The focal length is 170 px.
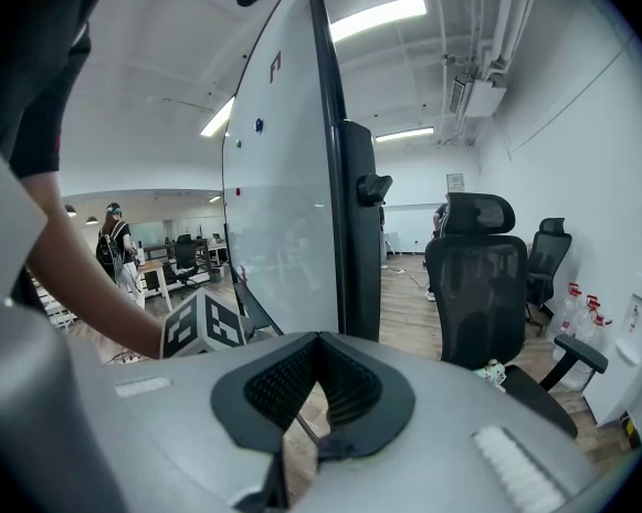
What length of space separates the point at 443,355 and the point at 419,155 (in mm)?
4849

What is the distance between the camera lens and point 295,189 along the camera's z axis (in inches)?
8.24

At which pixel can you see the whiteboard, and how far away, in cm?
(280, 169), 23.8 cm

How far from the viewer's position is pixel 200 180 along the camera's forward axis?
122.10 inches

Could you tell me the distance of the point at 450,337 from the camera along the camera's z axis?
0.452 m

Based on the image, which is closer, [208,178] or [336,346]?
[336,346]

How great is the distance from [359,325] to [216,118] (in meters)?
3.050

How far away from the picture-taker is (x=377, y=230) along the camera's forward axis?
127 mm

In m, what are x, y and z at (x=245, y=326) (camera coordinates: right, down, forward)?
(-0.091, 0.086, 0.185)

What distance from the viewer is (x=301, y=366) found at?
0.086 m

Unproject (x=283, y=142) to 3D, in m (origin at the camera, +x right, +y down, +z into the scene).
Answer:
(-0.056, -0.170, 0.215)

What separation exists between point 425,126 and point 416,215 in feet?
7.157

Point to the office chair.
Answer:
[483, 292]

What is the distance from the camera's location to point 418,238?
410.5cm

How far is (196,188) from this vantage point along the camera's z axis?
308.2cm

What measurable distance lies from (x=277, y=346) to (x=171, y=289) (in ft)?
13.420

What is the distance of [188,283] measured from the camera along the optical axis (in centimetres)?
285.9

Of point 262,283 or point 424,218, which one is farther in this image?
point 424,218

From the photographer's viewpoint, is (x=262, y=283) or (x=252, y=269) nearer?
(x=262, y=283)
